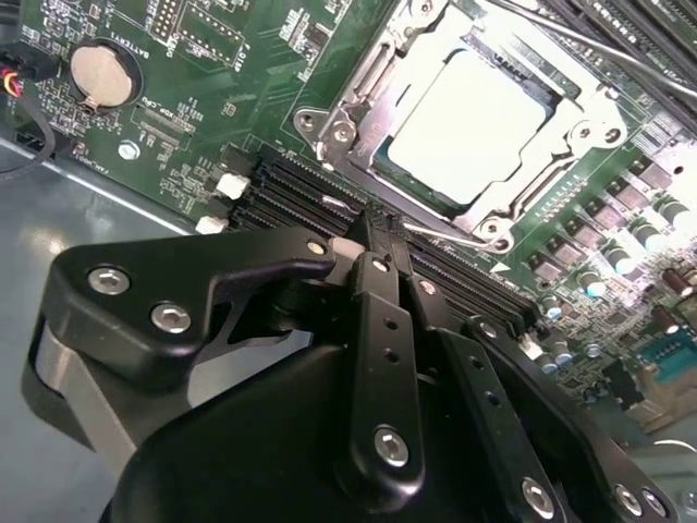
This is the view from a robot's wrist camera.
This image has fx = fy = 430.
Can you tell how far the spot at (105, 327) is from the camera?
=> ~2.5 in
distance from camera to the spot at (335, 365)?
=> ~3.3 in
How far is the spot at (290, 423) from the spot at (105, 327)?
=> ~1.2 in
Which has more distance from the camera: the spot at (674, 17) or the spot at (209, 442)?
=> the spot at (674, 17)
Estimate the distance from the camera to the spot at (401, 292).
=> ~4.9 in
What's the distance from my viewpoint to the spot at (105, 425)?
=> ~2.5 in
How far is the spot at (290, 423) from where the picture was taken?
=> ~2.6 in
